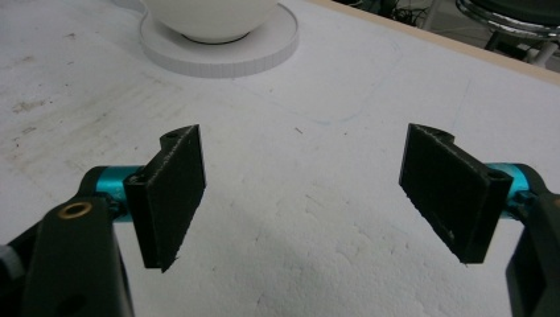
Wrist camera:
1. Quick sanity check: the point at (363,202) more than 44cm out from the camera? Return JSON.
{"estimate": false}
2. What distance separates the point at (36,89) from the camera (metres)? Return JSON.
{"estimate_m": 0.240}
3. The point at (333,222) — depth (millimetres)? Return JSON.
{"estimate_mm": 171}
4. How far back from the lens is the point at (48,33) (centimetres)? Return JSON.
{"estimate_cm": 29.9}
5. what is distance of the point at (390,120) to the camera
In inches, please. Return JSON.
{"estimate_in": 9.2}
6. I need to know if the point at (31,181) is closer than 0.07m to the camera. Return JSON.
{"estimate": false}
